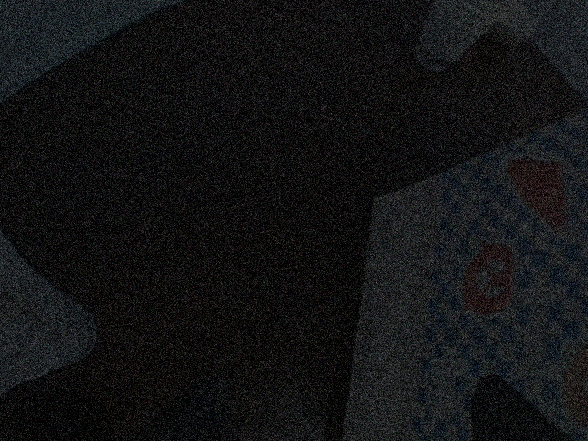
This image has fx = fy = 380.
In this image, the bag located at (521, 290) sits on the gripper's right.
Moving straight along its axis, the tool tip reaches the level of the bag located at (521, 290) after 0.109 metres.
